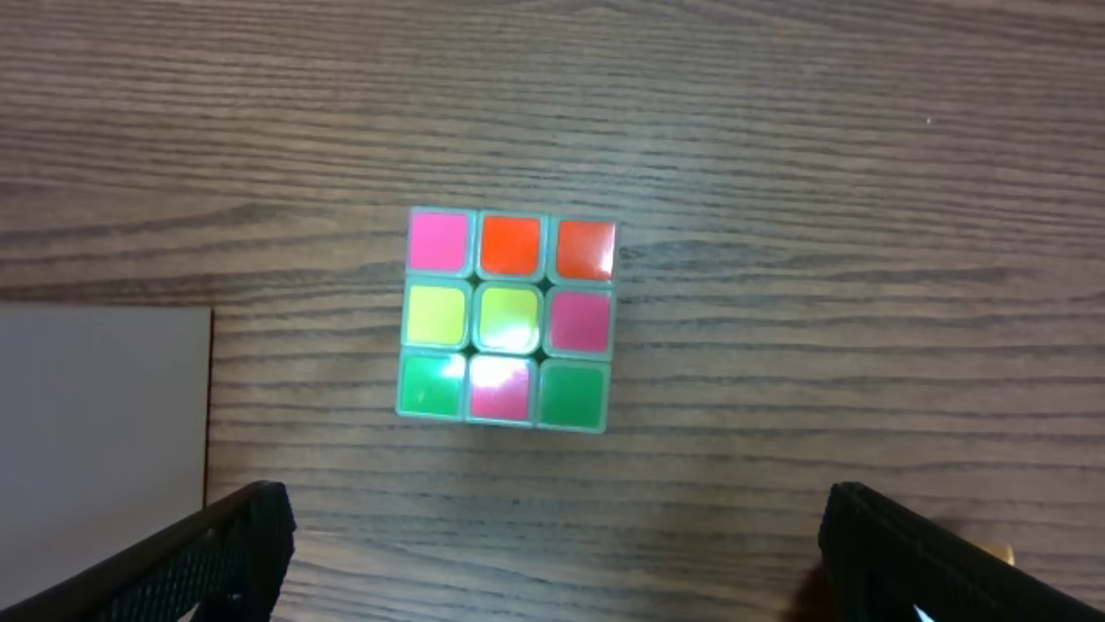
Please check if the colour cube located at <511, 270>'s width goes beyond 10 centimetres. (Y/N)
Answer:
N
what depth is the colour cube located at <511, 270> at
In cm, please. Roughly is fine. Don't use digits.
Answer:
fourteen centimetres
